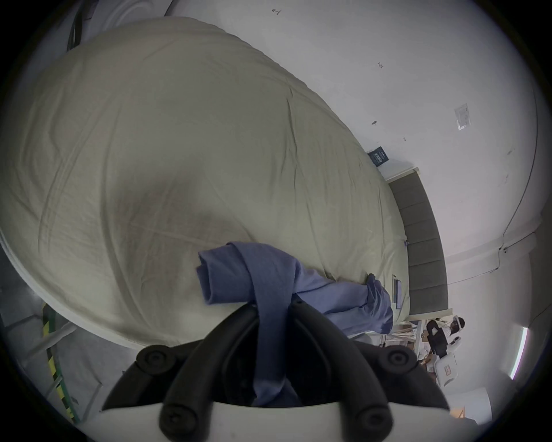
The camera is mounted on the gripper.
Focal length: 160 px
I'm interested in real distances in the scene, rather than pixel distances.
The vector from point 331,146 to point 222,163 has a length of 46.1 centimeters.
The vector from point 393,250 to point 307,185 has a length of 70.3 centimeters.
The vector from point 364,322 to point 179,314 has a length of 41.8 centimeters.
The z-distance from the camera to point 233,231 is 22.5 centimeters.
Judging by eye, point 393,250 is 72.6 centimeters from the camera.
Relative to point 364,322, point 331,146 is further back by 21.4 centimeters.
